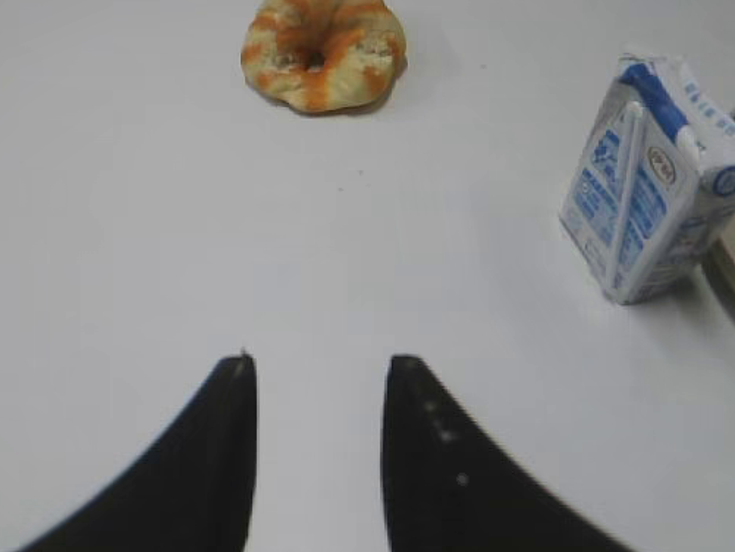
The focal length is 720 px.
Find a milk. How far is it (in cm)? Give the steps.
Position in the image: (656, 178)
Edges: (582, 148), (725, 224)
Size in the image = sqrt((725 - 582)^2 + (224 - 148)^2) = 162 px
Real size: about 6.8 cm
Distance = focal length * real size / size in the image = 720 * 6.8 / 162 = 30.2 cm
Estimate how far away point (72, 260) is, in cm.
37.6
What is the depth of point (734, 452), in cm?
31.2
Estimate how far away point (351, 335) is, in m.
0.346
